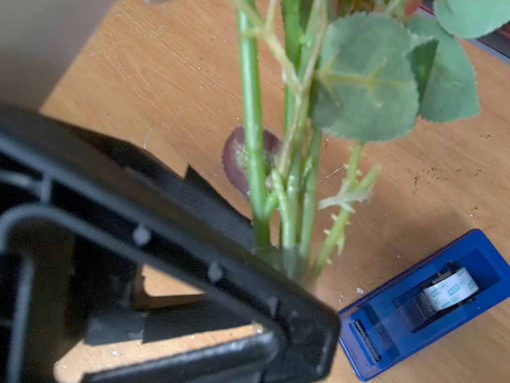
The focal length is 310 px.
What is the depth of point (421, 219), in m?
0.35
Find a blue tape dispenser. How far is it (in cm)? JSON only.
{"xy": [465, 278], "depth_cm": 25.3}
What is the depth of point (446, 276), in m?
0.26
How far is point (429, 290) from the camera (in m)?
0.26
